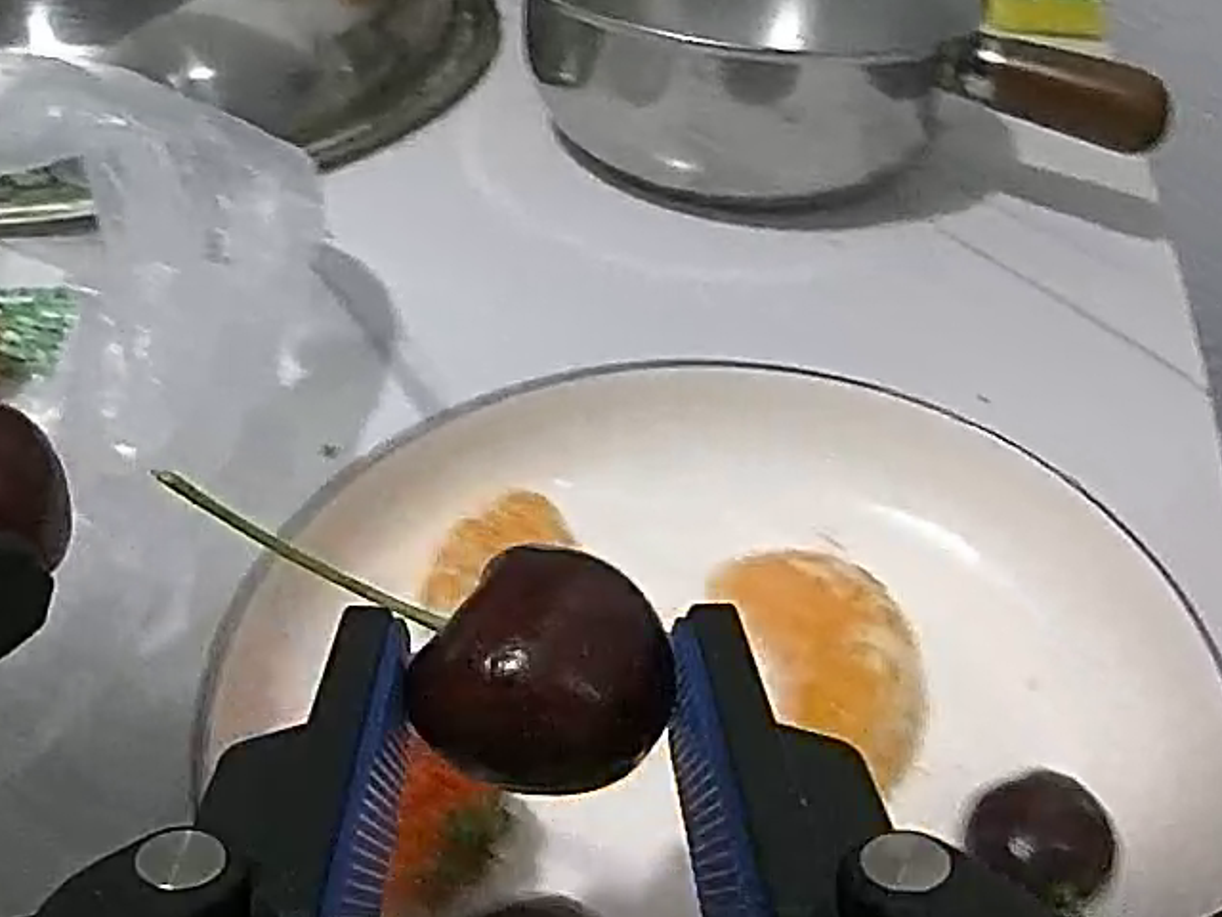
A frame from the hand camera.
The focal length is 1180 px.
In the camera's frame, moving the saucepan at (x=726, y=58) to where the dark cherry at (x=547, y=686) is takes 5 cm left, 11 cm down and 22 cm back.
the dark cherry is the destination; in depth from the camera, the white plate at (x=1066, y=652) goes closer
With respect to the white plate at (x=1066, y=652), the saucepan is positioned to the left in the frame.
In this shot, the vertical image direction of the white plate at (x=1066, y=652) with respect to the saucepan is down.
